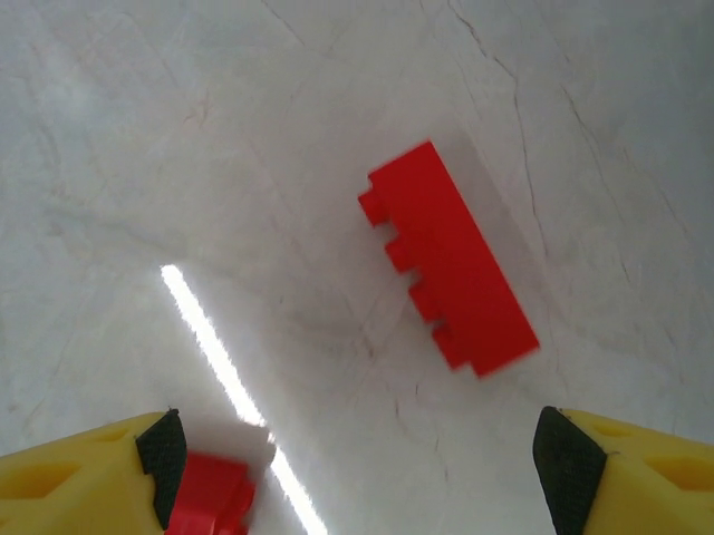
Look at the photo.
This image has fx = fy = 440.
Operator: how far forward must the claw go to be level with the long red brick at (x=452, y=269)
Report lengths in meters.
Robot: 0.037
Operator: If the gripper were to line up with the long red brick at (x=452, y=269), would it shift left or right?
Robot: right
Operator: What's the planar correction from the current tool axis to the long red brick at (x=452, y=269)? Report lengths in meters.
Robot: right: 0.025 and up: 0.021
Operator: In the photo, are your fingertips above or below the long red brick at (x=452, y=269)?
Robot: below
